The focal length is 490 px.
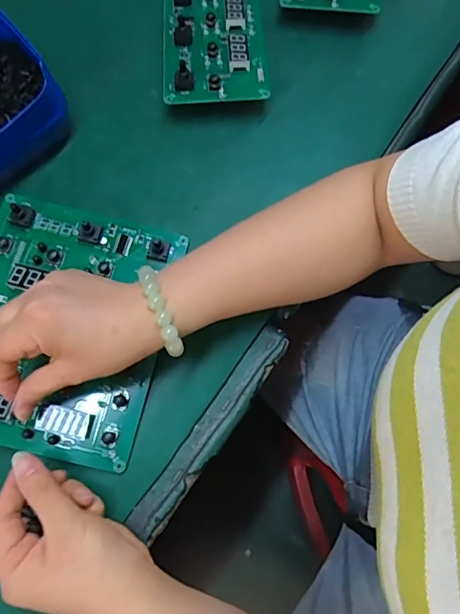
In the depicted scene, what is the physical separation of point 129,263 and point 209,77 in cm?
19.8

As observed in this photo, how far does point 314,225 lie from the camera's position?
0.363m

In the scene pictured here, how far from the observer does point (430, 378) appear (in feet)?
0.870

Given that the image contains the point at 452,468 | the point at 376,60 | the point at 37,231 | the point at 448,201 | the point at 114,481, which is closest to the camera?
the point at 452,468

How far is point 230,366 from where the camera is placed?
0.406 meters

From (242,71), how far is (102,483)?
1.277ft

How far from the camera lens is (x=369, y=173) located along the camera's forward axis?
36.5 centimetres

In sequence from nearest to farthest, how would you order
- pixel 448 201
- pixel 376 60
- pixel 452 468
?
pixel 452 468
pixel 448 201
pixel 376 60

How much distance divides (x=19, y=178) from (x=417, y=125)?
0.394 m

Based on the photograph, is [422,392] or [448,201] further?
[448,201]

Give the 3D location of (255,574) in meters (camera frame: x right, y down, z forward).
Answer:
(0.050, 0.526, 0.989)

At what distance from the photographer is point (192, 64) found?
0.471 metres

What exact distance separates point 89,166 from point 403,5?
399mm

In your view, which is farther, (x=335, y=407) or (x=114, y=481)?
(x=335, y=407)

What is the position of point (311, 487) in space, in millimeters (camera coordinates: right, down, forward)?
(144, 317, 876)

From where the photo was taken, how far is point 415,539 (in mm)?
252

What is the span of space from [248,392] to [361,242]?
0.496ft

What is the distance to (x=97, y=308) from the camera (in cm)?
32.9

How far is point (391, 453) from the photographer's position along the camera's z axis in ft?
0.916

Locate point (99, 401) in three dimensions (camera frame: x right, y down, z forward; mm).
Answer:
(-104, 75, 396)

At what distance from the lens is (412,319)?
0.577m

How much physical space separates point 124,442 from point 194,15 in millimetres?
427

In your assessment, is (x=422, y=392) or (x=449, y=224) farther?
(x=449, y=224)
